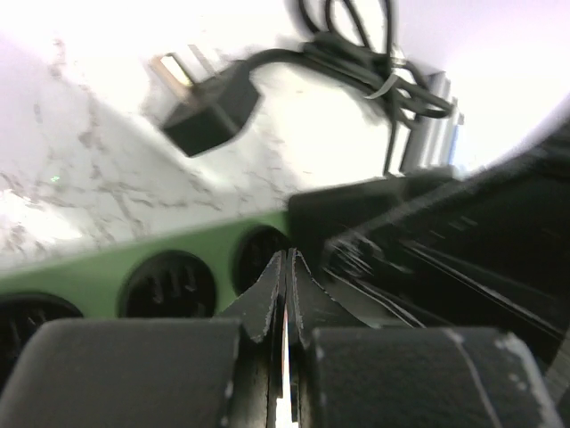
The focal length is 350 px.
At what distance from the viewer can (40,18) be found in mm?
116

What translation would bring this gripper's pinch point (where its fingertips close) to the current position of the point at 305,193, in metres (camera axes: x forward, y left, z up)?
(0.007, -0.008, 0.028)

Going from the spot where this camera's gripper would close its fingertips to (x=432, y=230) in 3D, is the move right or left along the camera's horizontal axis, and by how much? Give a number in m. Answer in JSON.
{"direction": "right", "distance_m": 0.046}

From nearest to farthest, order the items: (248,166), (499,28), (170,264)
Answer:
(170,264) < (248,166) < (499,28)

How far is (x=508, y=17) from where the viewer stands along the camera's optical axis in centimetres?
32.7

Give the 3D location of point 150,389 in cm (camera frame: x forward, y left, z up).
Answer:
(3.0, 1.2, -1.5)

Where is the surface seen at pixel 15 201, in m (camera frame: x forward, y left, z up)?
(0.112, 0.089, 0.005)

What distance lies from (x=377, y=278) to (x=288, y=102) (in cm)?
12.5

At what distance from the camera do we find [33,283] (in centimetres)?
9.7

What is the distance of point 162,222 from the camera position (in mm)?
150

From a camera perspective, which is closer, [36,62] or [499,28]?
[36,62]

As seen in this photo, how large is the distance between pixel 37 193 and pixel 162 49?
0.254ft

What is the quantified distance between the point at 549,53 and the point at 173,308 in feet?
1.39

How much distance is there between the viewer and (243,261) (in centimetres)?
14.1

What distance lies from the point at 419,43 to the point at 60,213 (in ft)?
1.27

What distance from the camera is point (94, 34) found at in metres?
0.13

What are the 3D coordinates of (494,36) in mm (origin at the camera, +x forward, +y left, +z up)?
(347, -206, 180)

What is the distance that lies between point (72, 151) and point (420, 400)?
136 mm

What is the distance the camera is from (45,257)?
0.12m

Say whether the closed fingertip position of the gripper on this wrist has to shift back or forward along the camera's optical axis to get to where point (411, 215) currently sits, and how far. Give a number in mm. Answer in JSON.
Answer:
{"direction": "back", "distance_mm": 38}

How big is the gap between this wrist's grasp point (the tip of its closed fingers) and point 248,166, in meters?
0.06

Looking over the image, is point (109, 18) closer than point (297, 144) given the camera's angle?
Yes

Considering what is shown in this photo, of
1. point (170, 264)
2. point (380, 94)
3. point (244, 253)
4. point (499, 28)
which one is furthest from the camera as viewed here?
point (499, 28)

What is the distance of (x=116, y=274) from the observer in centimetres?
11.1

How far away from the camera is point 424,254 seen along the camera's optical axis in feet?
0.37

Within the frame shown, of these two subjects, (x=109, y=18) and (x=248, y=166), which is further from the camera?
(x=248, y=166)

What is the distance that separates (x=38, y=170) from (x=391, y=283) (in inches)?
5.01
